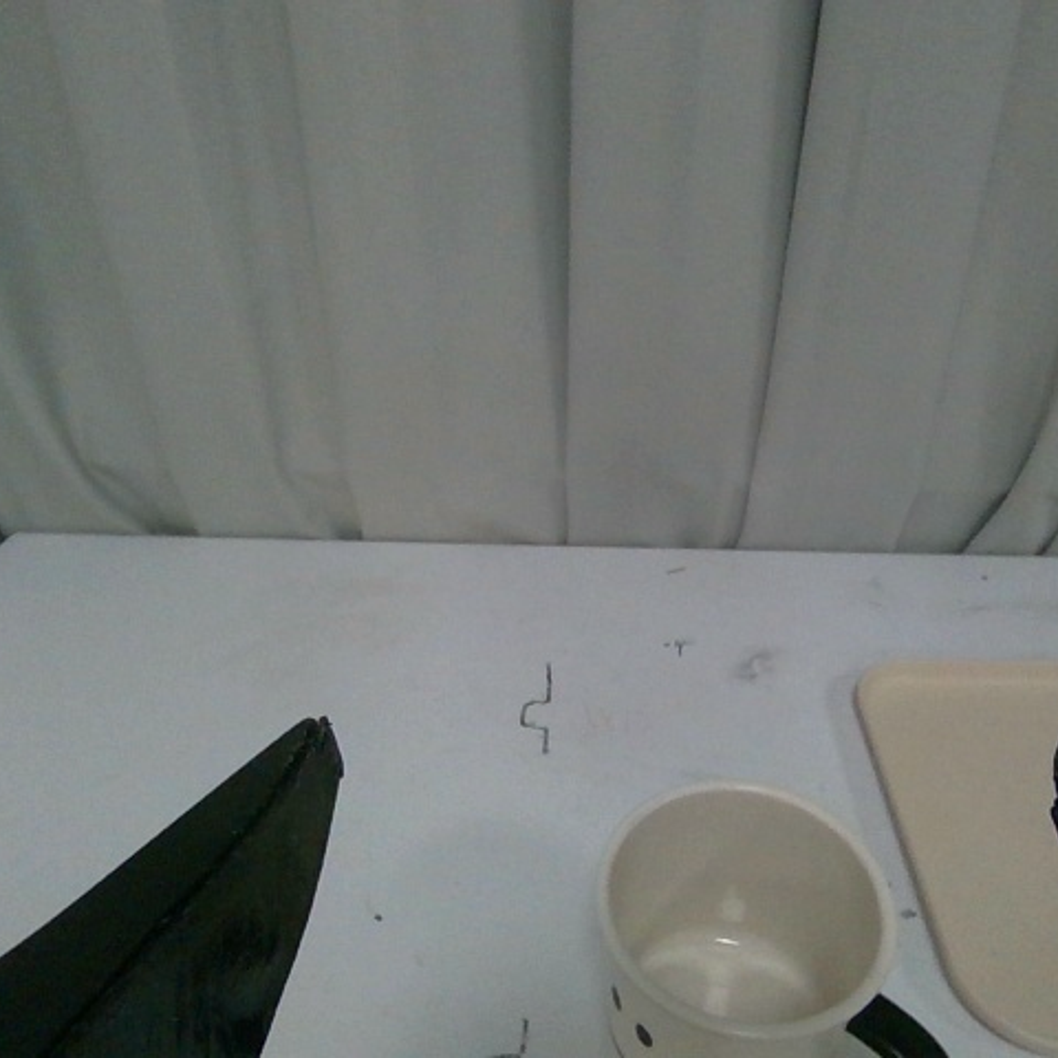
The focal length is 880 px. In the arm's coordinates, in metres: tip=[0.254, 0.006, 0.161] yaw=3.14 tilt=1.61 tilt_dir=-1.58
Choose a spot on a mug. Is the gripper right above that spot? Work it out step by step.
Mug: at (748, 924)
Where the gripper would land: below the image
Offset right in the image ≈ 0.061 m
Offset up in the image ≈ 0.161 m
Image right, in the arm's axes = (cos(yaw), sin(yaw)) = (cos(3.14), sin(3.14)) = (-1.000, 0.002)
Image up, in the arm's axes = (-sin(yaw), cos(yaw)) = (-0.002, -1.000)
Move = offset right × image right + offset up × image up = 0.061 × (-1.000, 0.002) + 0.161 × (-0.002, -1.000) = (-0.061, -0.161) m
New position = tip + move = (0.254, 0.006) + (-0.061, -0.161) = (0.193, -0.155) m
Distance to move = √((-0.061)² + (-0.161)²) = 0.172 m
Lined up (within 0.02 m)? 0.172 ≥ 0.02, so no
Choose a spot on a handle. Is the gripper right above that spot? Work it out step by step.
Handle: at (880, 1026)
Where the gripper would land: below the image
Offset right in the image ≈ 0.087 m
Offset up in the image ≈ 0.090 m
Image right, in the arm's axes = (cos(yaw), sin(yaw)) = (cos(3.14), sin(3.14)) = (-1.000, 0.002)
Image up, in the arm's axes = (-sin(yaw), cos(yaw)) = (-0.002, -1.000)
Move = offset right × image right + offset up × image up = 0.087 × (-1.000, 0.002) + 0.090 × (-0.002, -1.000) = (-0.087, -0.090) m
New position = tip + move = (0.254, 0.006) + (-0.087, -0.090) = (0.167, -0.084) m
Distance to move = √((-0.087)² + (-0.090)²) = 0.125 m
Lined up (within 0.02 m)? 0.125 ≥ 0.02, so no
